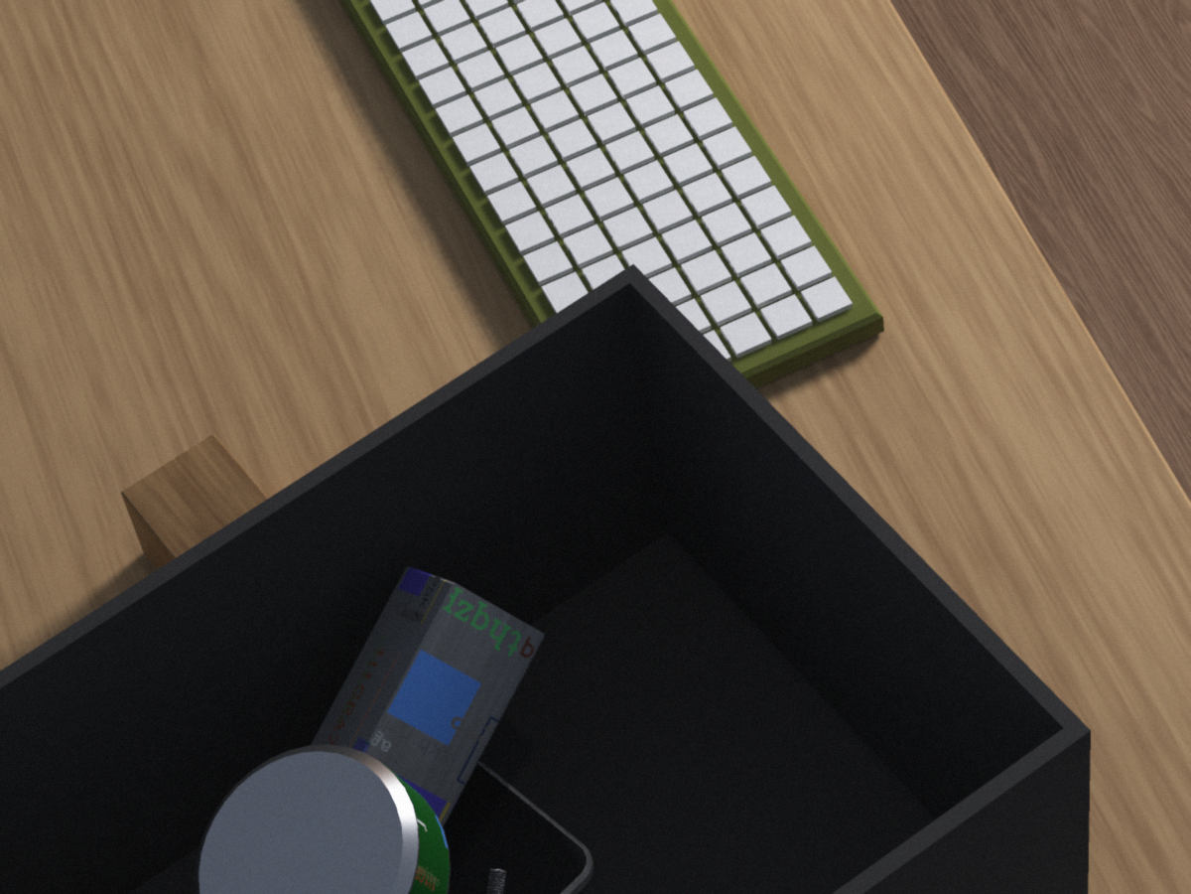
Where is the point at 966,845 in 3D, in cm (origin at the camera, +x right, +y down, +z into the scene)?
(12.4, 13.4, 120.7)

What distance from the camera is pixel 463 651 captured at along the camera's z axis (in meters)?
1.315

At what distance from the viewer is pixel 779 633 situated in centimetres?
142.1

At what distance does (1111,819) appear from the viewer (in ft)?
4.525

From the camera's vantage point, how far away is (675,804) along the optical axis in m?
1.399

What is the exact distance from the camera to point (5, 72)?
1.660 m

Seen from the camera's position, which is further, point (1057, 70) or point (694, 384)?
point (1057, 70)

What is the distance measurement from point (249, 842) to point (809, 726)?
26.9 centimetres

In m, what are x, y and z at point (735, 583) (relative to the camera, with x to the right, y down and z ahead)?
(0.056, 0.054, 1.434)

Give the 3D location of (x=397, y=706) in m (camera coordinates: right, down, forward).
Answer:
(-0.072, 0.094, 1.306)

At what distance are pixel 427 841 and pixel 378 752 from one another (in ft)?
0.277

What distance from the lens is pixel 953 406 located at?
149.7 cm

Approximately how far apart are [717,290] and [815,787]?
0.237 meters

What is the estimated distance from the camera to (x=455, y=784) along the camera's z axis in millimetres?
1319

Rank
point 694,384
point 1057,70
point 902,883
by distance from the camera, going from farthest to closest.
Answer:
point 1057,70
point 694,384
point 902,883

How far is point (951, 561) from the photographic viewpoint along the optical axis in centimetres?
145.4

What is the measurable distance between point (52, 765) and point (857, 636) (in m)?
0.300

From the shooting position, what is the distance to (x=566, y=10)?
162.7 cm

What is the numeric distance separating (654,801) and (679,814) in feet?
0.038

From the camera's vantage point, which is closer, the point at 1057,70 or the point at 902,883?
the point at 902,883

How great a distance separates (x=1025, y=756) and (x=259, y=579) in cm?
29.4

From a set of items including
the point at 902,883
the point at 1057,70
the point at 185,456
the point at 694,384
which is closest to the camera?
the point at 902,883

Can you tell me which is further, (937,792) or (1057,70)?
(1057,70)
